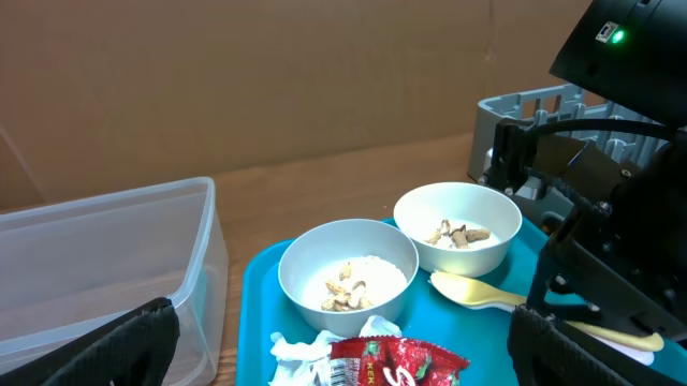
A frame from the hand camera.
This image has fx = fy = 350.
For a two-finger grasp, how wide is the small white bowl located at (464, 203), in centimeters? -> Around 12 cm, I'd say.
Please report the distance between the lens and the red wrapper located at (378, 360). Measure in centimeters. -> About 19 cm from the camera.
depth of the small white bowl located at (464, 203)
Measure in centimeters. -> Depth: 40 cm.
